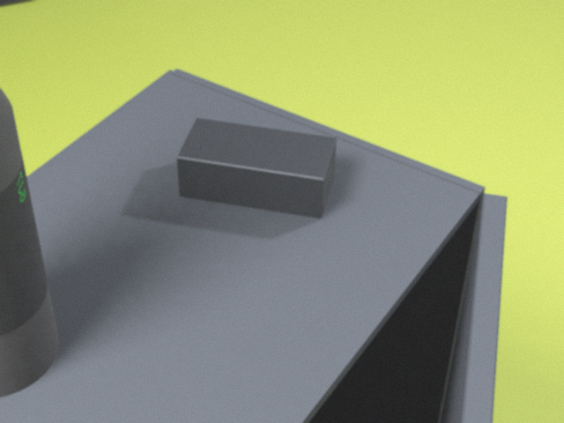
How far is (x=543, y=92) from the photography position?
1.632 meters

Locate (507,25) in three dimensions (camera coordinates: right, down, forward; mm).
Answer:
(401, -332, 1791)

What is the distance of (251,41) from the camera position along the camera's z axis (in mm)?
1738

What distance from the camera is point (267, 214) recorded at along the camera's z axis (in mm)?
571

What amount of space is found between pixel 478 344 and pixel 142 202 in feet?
0.679

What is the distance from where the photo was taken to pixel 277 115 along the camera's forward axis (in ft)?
2.110

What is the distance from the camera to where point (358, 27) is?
69.99 inches

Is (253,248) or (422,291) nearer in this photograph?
(253,248)

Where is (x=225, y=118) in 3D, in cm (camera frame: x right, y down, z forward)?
(-3.6, -5.9, 64.0)

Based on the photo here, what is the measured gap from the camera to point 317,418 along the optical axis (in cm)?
79.6

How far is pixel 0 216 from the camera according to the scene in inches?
16.15

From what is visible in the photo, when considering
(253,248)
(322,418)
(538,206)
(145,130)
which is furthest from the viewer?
(538,206)

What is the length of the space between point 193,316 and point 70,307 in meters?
0.064

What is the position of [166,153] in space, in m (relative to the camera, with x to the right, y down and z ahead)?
(-0.071, -0.035, 0.612)

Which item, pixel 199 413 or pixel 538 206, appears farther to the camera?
pixel 538 206

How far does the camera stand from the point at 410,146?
1519 mm

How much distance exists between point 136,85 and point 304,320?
1.178 meters

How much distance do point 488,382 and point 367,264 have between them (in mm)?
96

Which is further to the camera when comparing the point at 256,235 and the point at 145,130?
the point at 145,130

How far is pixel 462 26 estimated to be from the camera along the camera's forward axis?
178.4 cm

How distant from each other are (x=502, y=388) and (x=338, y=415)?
43.5cm

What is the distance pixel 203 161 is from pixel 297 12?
129.9 cm

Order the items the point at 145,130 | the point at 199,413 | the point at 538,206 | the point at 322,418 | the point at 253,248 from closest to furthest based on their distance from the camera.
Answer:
the point at 199,413
the point at 253,248
the point at 145,130
the point at 322,418
the point at 538,206
